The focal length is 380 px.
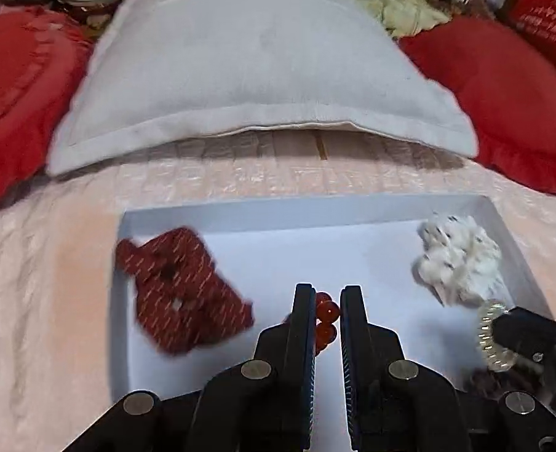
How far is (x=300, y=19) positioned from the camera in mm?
332

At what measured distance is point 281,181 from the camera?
0.350m

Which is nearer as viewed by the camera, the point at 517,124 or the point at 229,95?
the point at 229,95

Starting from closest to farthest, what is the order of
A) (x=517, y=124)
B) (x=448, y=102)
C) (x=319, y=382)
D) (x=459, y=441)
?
1. (x=459, y=441)
2. (x=319, y=382)
3. (x=448, y=102)
4. (x=517, y=124)

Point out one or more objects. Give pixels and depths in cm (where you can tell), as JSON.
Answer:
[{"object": "white tray", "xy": [269, 215], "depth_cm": 30.4}, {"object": "red bead strand", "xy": [327, 321]}, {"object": "dark bead bracelet", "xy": [484, 381]}]

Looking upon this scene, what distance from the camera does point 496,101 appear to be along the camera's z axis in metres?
0.410

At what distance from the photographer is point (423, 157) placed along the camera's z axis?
392mm

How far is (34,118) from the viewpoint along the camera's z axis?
0.954ft

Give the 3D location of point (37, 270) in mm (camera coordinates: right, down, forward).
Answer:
(-195, 38, 261)

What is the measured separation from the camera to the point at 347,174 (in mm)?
368

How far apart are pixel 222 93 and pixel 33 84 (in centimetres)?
19.3

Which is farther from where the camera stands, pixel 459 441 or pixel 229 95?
pixel 229 95

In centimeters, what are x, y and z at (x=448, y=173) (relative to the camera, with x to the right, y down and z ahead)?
(18.4, -5.6, 38.0)

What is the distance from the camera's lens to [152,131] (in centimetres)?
31.2

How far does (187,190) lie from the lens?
1.080ft

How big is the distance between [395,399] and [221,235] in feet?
0.804

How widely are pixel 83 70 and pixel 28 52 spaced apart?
0.070 m

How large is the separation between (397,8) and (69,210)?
2.681 feet
